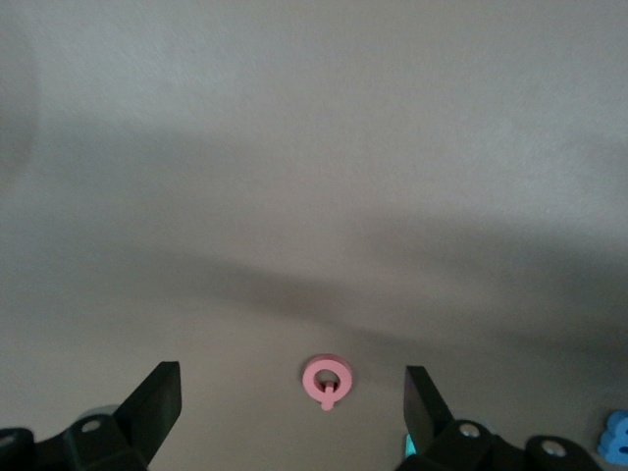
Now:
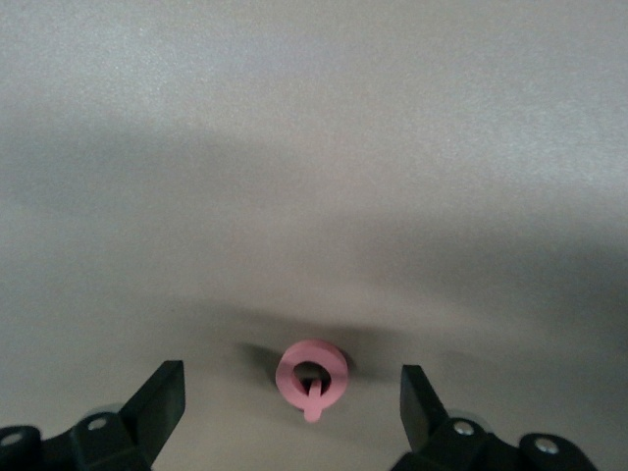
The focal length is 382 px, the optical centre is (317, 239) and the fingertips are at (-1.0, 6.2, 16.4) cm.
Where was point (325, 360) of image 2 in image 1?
[336, 368]
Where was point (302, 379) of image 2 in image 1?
[319, 380]
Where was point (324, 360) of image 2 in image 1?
[335, 368]
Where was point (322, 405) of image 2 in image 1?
[335, 398]
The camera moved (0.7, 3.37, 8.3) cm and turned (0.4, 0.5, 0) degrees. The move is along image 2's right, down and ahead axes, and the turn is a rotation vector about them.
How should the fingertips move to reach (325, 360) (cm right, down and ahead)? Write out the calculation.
Match in image 1: (336, 368)
Lens distortion: small
Without the rotation = (336, 368) rotated by (-0.4, -0.5, 0) degrees = (333, 371)
Parallax in y = 371 - 360 = 11 px
Pixels from centre = 371 - 239 = 132 px
Depth = (focal length · move down - pixels from centre · move ahead) / parallax = (382 · 3.37 - 132 · 8.3) / 11 = (1287.34 - 1095.6) / 11 = 191.74 / 11 = 17.4 cm
Right of the camera = (x - centre x) · depth / focal length = (325 - 317) · 17.4 / 382 = 0.4 cm
Down from the camera = (y - centre y) · depth / focal length = (360 - 239) · 17.4 / 382 = 5.5 cm
Offset = (right, down, depth) - fingertips = (0.4, 5.5, 17.4) - (-1.0, 6.2, 16.4) = (1.4, -0.7, 1.0) cm
If I closed now, would that point be between the fingertips? maybe
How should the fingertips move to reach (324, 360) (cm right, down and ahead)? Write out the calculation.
Match in image 1: (335, 368)
Lens distortion: small
Without the rotation = (335, 368) rotated by (-0.4, -0.5, 0) degrees = (332, 371)
Parallax in y = 371 - 360 = 11 px
Pixels from centre = 371 - 239 = 132 px
Depth = (focal length · move down - pixels from centre · move ahead) / parallax = (382 · 3.37 - 132 · 8.3) / 11 = (1287.34 - 1095.6) / 11 = 191.74 / 11 = 17.4 cm
Right of the camera = (x - centre x) · depth / focal length = (324 - 317) · 17.4 / 382 = 0.3 cm
Down from the camera = (y - centre y) · depth / focal length = (360 - 239) · 17.4 / 382 = 5.5 cm
Offset = (right, down, depth) - fingertips = (0.3, 5.5, 17.4) - (-1.0, 6.2, 16.4) = (1.3, -0.7, 1.0) cm
If I closed now, would that point be between the fingertips? maybe
